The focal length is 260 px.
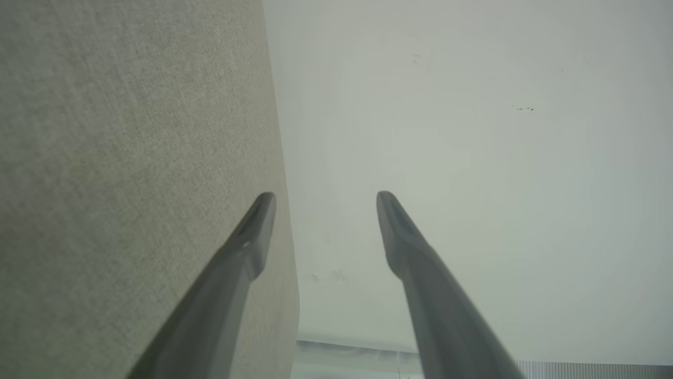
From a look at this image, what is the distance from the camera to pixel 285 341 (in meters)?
0.460

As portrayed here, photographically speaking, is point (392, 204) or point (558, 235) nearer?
point (392, 204)

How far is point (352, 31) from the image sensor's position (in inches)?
19.63

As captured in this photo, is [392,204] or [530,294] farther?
[530,294]

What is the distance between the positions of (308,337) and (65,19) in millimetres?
1365

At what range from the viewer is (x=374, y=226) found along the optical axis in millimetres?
777

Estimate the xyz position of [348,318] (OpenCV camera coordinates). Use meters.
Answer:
(0.055, 0.576, 1.076)

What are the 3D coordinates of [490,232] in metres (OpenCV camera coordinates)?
(0.462, 0.153, 0.760)

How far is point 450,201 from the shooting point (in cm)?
70.8

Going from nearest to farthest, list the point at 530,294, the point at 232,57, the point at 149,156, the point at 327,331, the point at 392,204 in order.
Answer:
the point at 392,204 → the point at 149,156 → the point at 232,57 → the point at 530,294 → the point at 327,331

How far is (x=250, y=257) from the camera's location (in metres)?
0.076

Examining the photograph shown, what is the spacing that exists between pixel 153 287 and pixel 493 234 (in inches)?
33.50

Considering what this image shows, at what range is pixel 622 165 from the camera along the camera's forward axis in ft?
1.994

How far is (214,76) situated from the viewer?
20.5 cm

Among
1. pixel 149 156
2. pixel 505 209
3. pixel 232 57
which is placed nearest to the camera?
pixel 149 156

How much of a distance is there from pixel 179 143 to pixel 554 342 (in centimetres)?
147.8

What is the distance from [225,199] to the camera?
22.9cm

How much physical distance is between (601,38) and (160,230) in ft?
2.506

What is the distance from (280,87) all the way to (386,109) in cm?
23.9

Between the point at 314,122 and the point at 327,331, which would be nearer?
the point at 314,122

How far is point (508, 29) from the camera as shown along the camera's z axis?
477 millimetres

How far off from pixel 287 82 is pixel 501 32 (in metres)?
0.435

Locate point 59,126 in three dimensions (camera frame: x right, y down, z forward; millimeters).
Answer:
(-113, -23, 100)
